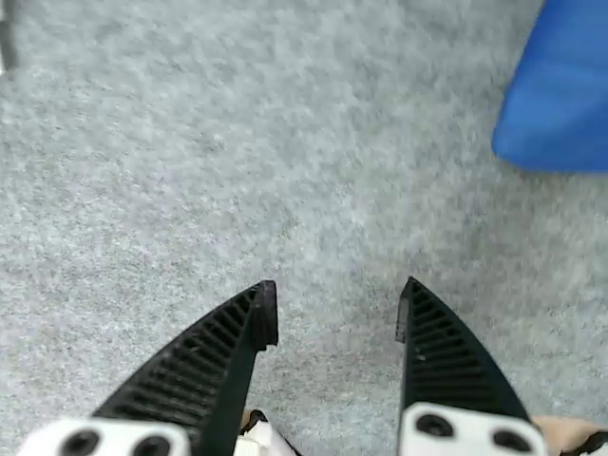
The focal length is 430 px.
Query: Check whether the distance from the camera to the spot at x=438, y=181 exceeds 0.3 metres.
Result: no
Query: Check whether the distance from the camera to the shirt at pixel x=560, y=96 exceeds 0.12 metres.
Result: yes
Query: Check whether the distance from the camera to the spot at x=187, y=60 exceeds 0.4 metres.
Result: no
